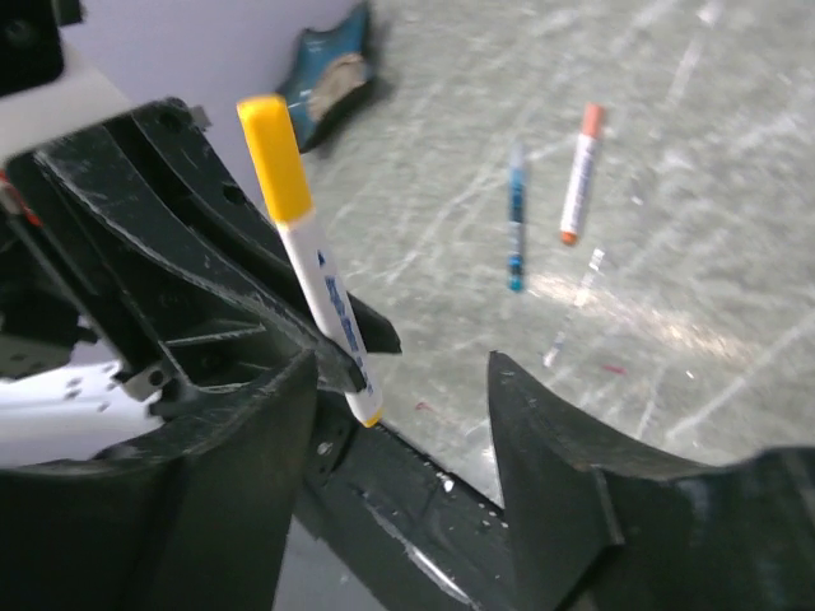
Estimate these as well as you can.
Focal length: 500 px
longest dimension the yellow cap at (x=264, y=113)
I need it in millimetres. 31 mm
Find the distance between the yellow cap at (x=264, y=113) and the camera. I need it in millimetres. 120 mm
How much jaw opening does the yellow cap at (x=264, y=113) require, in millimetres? 12 mm
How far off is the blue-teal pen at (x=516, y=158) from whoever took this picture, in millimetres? 461 mm
